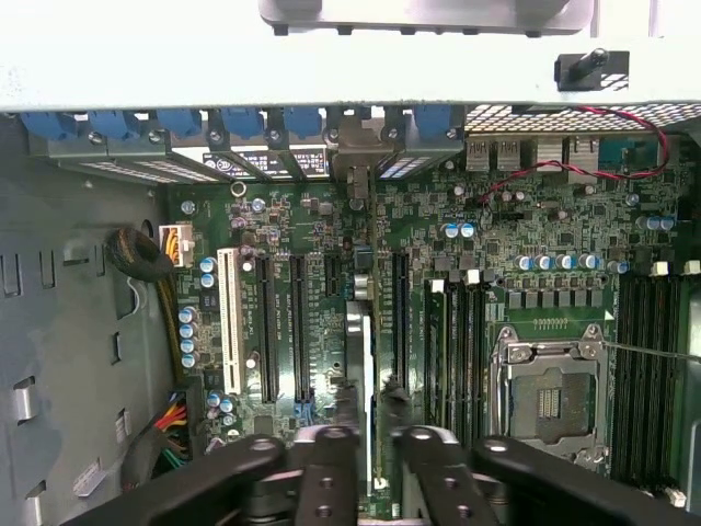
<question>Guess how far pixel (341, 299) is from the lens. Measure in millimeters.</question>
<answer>Around 264 millimeters.</answer>
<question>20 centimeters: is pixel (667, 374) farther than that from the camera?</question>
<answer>Yes.</answer>
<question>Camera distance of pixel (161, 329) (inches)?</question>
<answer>Around 10.1 inches.</answer>
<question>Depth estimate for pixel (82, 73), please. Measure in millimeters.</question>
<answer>Around 104 millimeters.</answer>
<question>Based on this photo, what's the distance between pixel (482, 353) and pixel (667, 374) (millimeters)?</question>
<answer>Around 123 millimeters.</answer>
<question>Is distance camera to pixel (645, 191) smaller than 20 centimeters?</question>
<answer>No.</answer>
